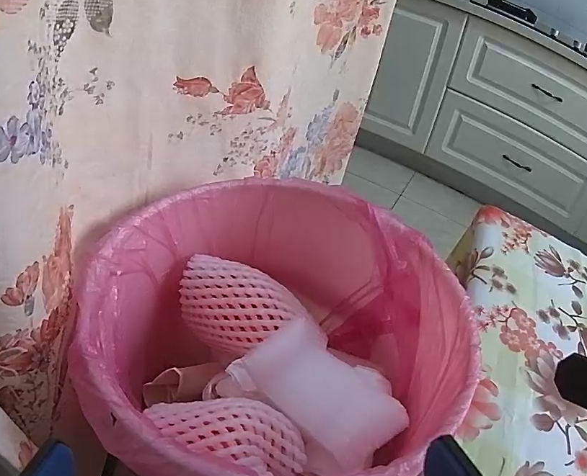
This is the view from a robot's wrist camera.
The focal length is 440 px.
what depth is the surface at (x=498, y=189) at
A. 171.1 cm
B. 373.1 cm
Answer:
A
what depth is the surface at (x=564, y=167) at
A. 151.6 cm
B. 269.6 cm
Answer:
A
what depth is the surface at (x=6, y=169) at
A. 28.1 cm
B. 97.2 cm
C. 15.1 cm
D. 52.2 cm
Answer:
C
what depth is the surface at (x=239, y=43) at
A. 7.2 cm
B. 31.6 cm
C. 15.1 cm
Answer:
B
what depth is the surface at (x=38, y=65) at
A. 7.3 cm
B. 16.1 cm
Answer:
B
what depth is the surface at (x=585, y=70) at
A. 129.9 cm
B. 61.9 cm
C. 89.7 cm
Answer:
A
